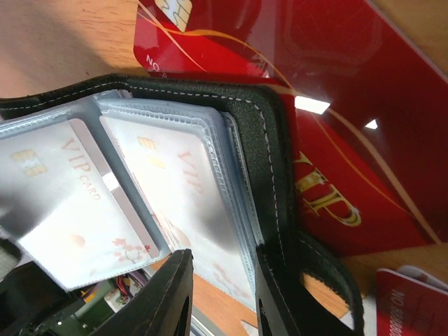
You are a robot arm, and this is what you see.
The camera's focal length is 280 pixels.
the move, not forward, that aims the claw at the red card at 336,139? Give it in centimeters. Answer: Right by 2.2 cm, then up by 5.3 cm.
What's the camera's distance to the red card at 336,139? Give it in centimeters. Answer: Approx. 5.4 cm.
